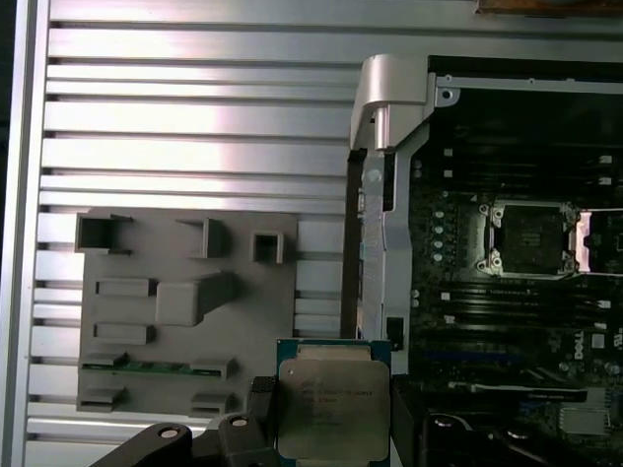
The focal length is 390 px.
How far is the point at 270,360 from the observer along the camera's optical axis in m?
0.391

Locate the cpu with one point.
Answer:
[332,405]

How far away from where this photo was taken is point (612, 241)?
37.6cm

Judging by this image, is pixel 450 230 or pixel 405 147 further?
pixel 450 230

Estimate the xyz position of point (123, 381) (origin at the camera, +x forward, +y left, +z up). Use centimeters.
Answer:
(39.3, 19.1, -15.1)

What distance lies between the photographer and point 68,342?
40.4 centimetres

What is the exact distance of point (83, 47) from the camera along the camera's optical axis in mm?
418

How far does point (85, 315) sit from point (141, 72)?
26.2 centimetres

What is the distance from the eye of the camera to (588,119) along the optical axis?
0.294 meters

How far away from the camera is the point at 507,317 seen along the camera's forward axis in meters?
0.374

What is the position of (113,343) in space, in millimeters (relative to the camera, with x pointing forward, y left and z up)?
(394, 202, -112)

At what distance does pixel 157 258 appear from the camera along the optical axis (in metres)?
0.399

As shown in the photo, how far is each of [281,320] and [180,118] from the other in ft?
0.774

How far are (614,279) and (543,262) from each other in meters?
0.071

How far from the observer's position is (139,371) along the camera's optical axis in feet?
1.211

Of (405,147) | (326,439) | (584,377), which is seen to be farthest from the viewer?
(584,377)

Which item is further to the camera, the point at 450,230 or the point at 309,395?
the point at 450,230

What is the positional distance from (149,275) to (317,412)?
30.3cm
